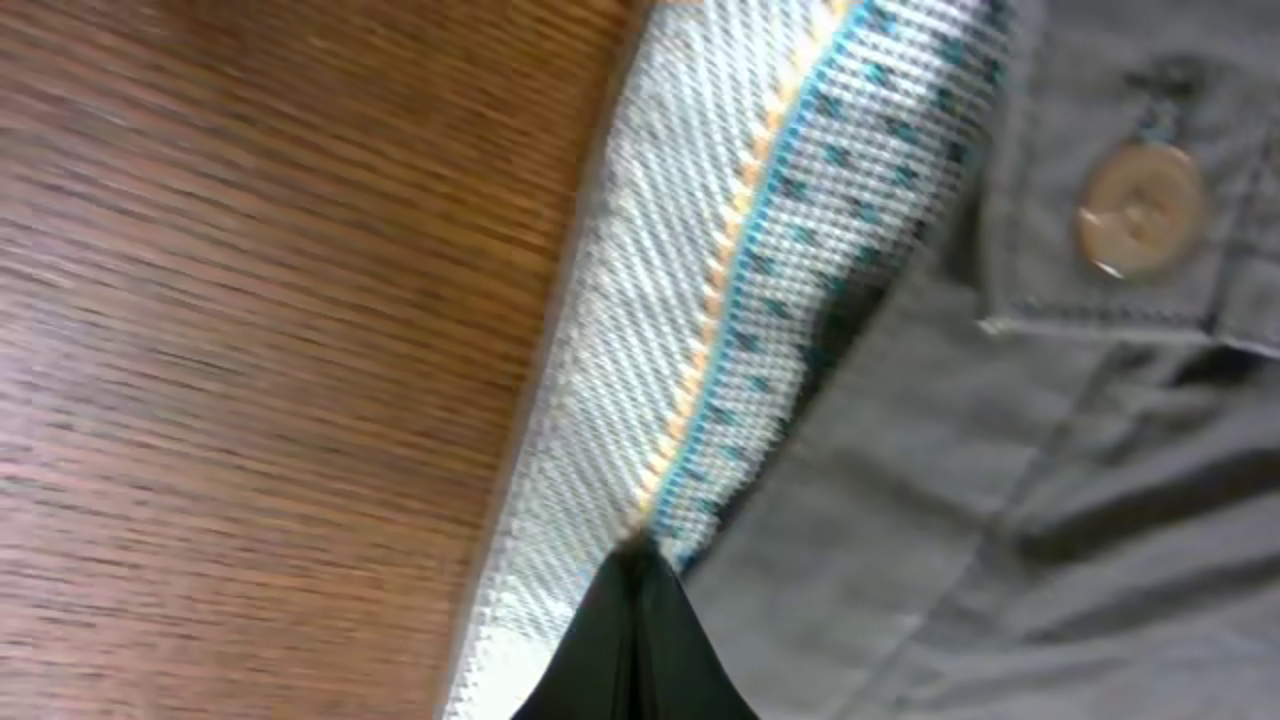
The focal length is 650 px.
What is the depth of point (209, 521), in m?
0.087
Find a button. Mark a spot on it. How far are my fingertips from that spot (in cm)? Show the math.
Where the fingertips would meet: pixel (636, 591), depth ≈ 9.5 cm
Button: pixel (1145, 207), depth ≈ 9.2 cm
Forward = object depth − fingertip depth = 9.2 − 9.5 = -0.3 cm
Right of the fingertips ≈ 7.3 cm
Down from the fingertips ≈ -5.6 cm
Total distance = √(forward² + right² + down²) = √((-0.3)² + 7.3² + (-5.6)²) = 9.2 cm
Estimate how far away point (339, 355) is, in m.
0.081
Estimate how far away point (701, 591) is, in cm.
10.3
